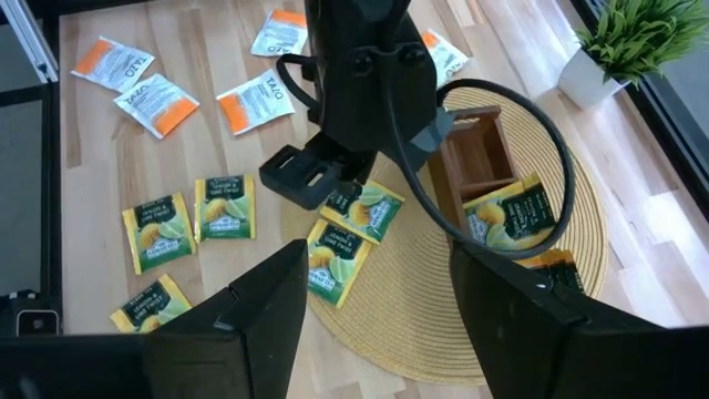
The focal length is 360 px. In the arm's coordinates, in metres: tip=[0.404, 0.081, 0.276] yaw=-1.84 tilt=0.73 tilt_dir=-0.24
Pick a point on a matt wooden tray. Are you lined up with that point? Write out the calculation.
Matt wooden tray: pixel (471, 156)
Spot straight below the gripper: (369, 312)
Offset right in the picture ≈ 0.119 m
Offset up in the picture ≈ 0.170 m
Picture right, in the arm's axes = (cos(yaw), sin(yaw)) = (cos(-1.84), sin(-1.84)) = (-0.266, -0.964)
Picture up, in the arm's axes = (-sin(yaw), cos(yaw)) = (0.964, -0.266)
Move = offset right * picture right + offset up * picture up = 0.119 * (-0.266, -0.964) + 0.170 * (0.964, -0.266) = (0.132, -0.160) m
Target = tip + move = (0.404, 0.081) + (0.132, -0.160) = (0.536, -0.079) m
Length of the move = sqrt(0.132^2 + (-0.160)^2) = 0.207 m
Lined up (within 0.02 m)? 0.207 >= 0.02, so no
